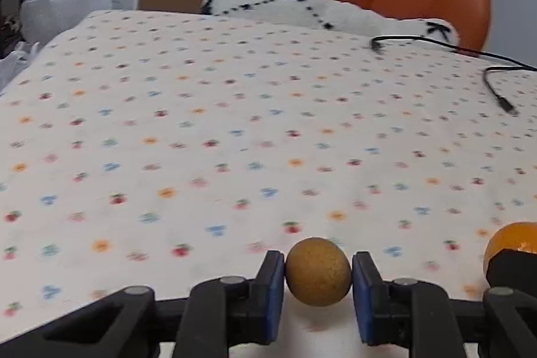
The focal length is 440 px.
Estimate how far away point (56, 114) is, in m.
0.24
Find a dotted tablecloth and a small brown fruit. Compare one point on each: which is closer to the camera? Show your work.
Dotted tablecloth: at (208, 142), depth ≈ 25.6 cm
Small brown fruit: at (318, 272), depth ≈ 14.7 cm
Depths: 14.7 < 25.6
Closer to the camera: small brown fruit
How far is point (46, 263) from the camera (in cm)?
15.8
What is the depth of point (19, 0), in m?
1.31
